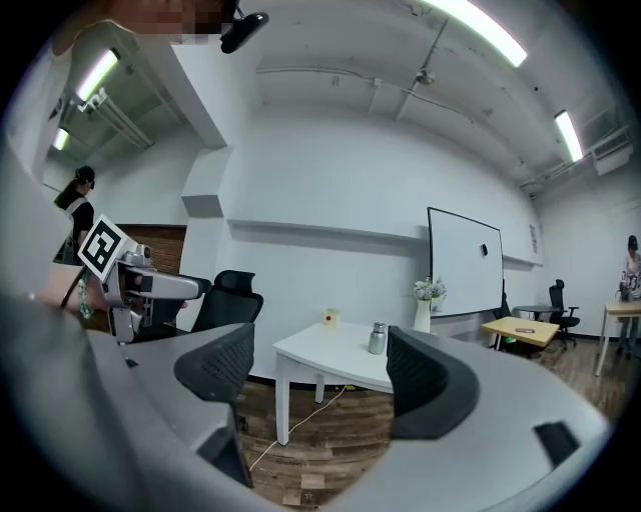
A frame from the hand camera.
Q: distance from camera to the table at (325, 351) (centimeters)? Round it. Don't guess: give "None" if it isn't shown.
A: About 62 centimeters.
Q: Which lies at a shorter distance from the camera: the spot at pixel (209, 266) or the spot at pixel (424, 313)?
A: The spot at pixel (424, 313).
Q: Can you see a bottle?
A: Yes.
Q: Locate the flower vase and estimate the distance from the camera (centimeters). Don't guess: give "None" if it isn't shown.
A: (423, 317), 75 centimeters
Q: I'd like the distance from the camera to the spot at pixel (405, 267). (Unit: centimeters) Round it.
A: About 137 centimeters.
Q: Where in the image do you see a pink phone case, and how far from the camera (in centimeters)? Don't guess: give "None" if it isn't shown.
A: None
